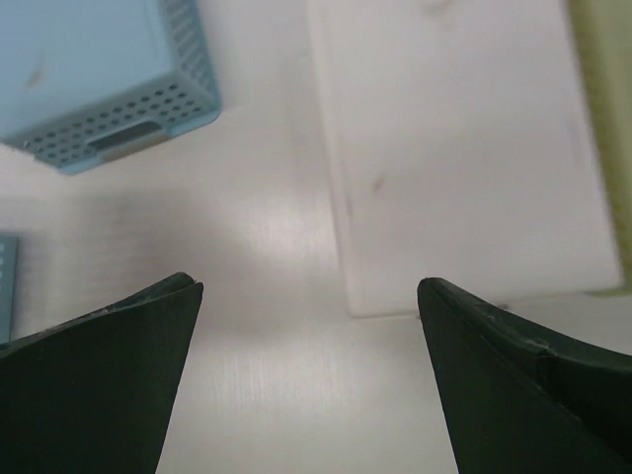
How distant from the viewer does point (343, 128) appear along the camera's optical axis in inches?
11.89

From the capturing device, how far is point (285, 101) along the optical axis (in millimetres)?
401

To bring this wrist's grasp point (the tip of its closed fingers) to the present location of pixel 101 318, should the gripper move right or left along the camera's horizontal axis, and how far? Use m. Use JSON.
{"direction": "left", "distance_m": 0.048}

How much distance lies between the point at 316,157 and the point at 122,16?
21.5 centimetres

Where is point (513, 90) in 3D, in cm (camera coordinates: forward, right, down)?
(28.5, 14.9, -10.7)

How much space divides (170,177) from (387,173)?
0.242 meters

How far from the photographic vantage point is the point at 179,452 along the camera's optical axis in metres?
0.389

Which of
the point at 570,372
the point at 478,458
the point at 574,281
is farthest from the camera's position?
the point at 574,281

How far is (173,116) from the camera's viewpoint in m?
0.392

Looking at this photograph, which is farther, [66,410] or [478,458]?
[478,458]

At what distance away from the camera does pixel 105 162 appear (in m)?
0.426

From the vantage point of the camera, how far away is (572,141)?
27.6 cm

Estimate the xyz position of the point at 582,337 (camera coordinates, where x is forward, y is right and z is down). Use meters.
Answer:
(0.339, 0.237, 0.091)

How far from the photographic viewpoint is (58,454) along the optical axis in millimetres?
70

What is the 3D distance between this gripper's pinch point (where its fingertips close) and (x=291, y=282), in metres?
0.238

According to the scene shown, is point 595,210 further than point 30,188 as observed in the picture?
No

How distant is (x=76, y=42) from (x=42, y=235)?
0.704ft

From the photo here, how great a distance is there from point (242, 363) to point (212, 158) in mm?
213

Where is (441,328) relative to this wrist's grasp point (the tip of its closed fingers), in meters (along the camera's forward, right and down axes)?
(-0.025, 0.044, 0.012)

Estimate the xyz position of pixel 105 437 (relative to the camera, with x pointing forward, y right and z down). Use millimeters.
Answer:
(82, -45, 44)

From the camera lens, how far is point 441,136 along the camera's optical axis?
290mm

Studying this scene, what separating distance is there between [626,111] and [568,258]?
0.113 metres

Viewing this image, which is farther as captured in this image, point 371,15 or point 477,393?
point 371,15

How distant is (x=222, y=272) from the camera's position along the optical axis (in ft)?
1.301

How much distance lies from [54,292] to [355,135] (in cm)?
37.1

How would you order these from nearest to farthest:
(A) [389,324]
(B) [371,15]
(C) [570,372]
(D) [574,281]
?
(C) [570,372] → (D) [574,281] → (B) [371,15] → (A) [389,324]

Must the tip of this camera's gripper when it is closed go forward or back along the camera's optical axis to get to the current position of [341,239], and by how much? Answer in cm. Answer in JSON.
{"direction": "forward", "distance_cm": 14.7}
